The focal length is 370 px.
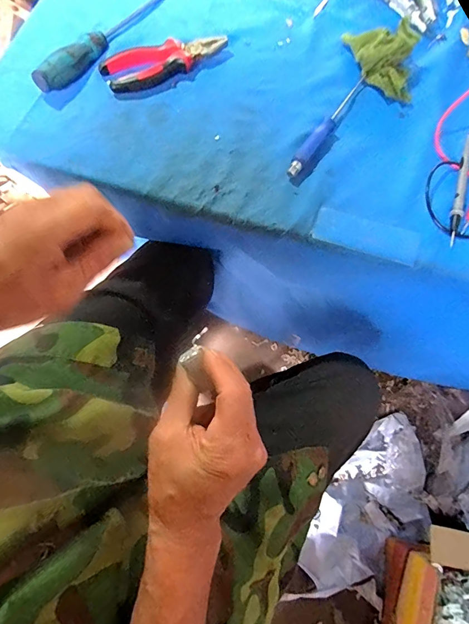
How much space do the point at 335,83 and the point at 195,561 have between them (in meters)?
0.546

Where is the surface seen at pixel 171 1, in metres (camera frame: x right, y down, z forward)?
(-0.087, -0.434, 0.522)

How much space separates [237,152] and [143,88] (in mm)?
145

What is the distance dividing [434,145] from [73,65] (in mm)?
448

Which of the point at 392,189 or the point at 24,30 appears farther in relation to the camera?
the point at 24,30

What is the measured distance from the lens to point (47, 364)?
0.437 m

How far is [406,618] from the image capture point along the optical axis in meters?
0.687

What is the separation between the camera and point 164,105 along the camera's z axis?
0.458 m

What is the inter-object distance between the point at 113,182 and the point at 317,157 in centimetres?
23.7

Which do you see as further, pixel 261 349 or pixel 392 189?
pixel 261 349

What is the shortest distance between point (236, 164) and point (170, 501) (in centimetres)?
35.9

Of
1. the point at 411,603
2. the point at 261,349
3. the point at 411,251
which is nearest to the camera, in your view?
the point at 411,251

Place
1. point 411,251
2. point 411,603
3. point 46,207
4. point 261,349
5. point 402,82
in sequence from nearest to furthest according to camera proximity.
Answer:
point 46,207 < point 411,251 < point 402,82 < point 411,603 < point 261,349

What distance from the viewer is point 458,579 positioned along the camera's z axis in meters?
0.683

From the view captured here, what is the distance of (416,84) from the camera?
481mm

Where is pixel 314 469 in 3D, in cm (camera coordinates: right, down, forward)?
(9.4, 18.5, 43.9)

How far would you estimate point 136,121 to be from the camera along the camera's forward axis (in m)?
0.452

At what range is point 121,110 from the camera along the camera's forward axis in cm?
45.5

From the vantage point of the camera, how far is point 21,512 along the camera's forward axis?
223 mm

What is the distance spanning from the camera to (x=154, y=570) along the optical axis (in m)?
0.267

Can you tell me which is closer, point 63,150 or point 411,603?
point 63,150

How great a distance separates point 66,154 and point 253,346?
0.691 meters

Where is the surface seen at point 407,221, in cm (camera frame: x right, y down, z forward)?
(19.5, -10.3, 42.1)
